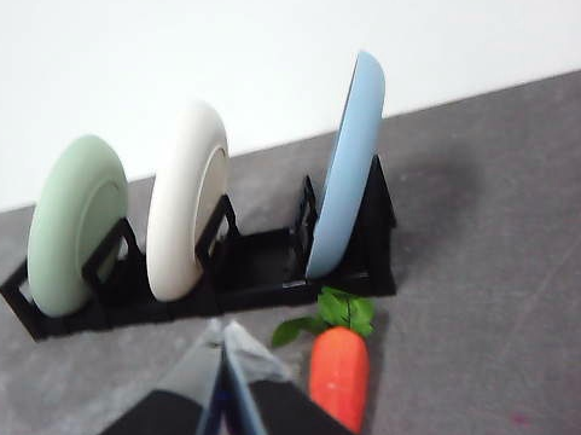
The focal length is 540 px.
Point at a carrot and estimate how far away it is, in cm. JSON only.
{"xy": [340, 353], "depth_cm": 37.8}
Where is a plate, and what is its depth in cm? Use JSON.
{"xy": [85, 198], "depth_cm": 53.0}
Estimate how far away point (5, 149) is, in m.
1.00
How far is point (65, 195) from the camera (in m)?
0.51
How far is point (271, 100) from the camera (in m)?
0.81
